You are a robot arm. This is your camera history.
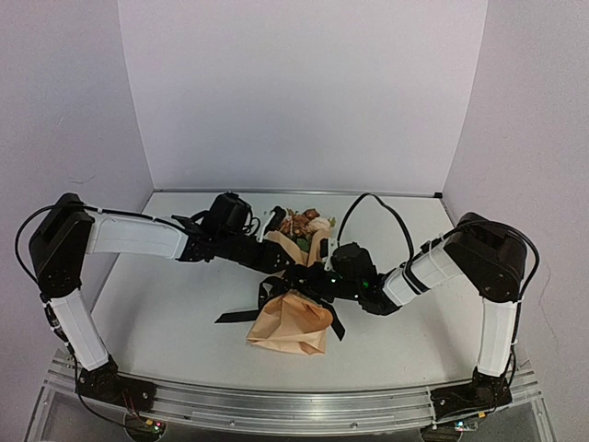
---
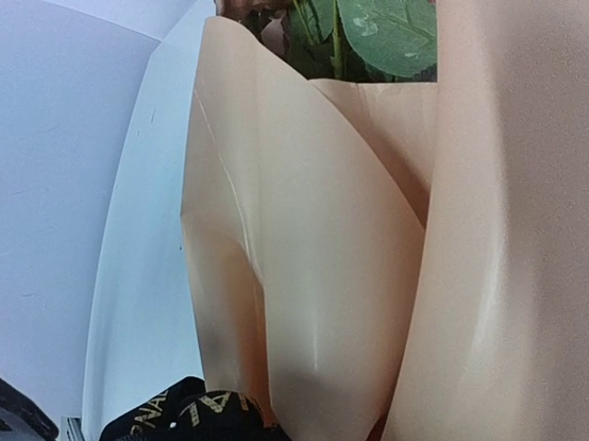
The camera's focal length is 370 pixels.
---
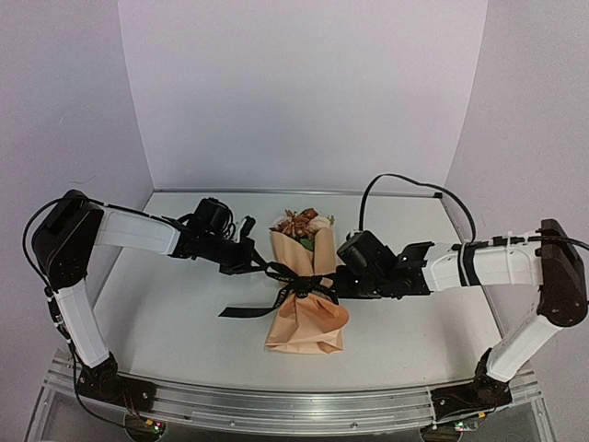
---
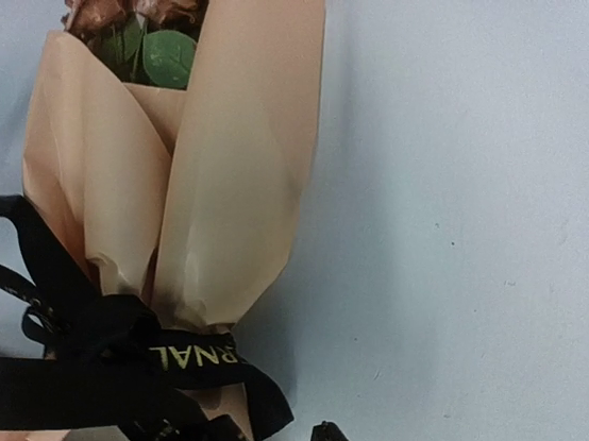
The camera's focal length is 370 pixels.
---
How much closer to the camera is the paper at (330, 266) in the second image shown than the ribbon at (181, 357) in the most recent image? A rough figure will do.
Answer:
4 cm
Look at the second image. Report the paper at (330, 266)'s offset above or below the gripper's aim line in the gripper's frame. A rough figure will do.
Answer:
5 cm up
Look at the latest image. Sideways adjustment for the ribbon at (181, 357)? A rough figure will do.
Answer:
3 cm to the left
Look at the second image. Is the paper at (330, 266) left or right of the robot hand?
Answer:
Right
